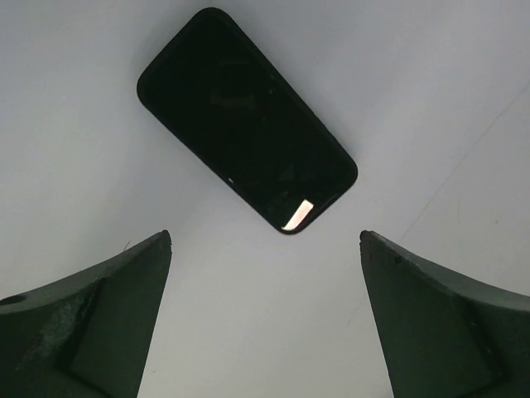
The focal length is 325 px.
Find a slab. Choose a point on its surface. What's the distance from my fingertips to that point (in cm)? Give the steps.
Where the fingertips would meet: at (263, 240), depth ≈ 14.9 cm
Slab: at (244, 116), depth ≈ 21.2 cm
Ahead = object depth - fingertip depth = 21.2 - 14.9 = 6.3 cm
Right of the fingertips ≈ -1.4 cm
Down from the fingertips ≈ -7.3 cm
Distance = √(ahead² + right² + down²) = √(6.3² + (-1.4)² + (-7.3)²) = 9.7 cm
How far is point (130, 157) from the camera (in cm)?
21.5
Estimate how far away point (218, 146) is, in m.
0.22
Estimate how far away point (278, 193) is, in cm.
23.5
